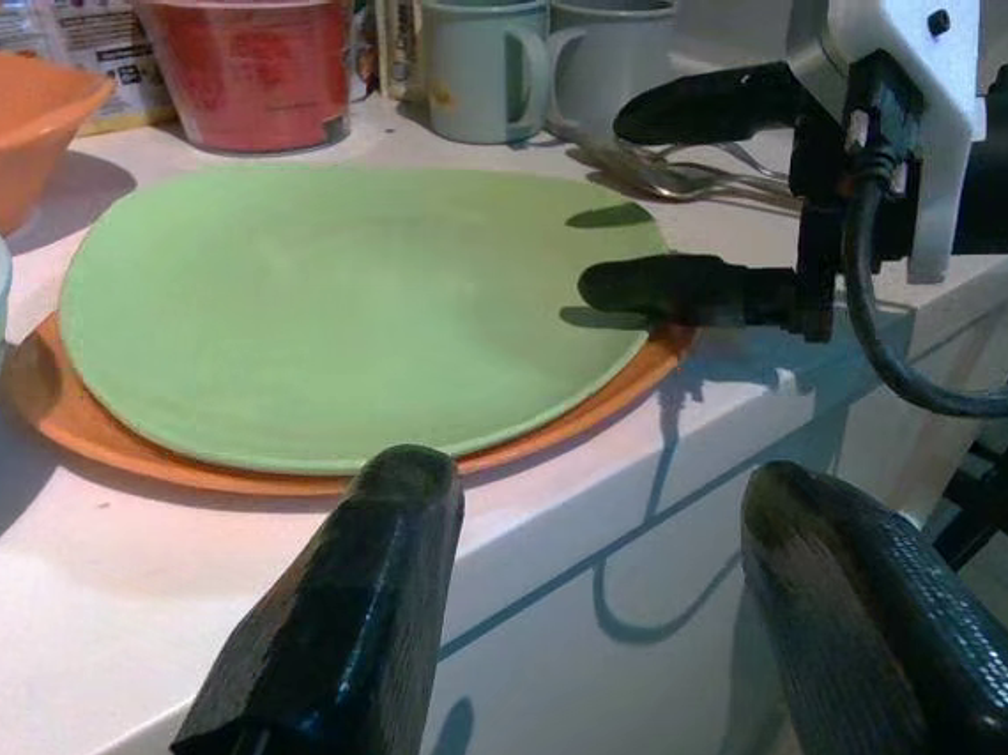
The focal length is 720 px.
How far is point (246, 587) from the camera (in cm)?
18.5
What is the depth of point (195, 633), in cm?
17.4
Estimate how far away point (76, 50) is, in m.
0.431
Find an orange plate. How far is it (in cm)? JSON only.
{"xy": [76, 416], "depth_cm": 21.6}
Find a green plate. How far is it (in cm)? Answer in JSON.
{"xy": [343, 310], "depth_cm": 27.9}
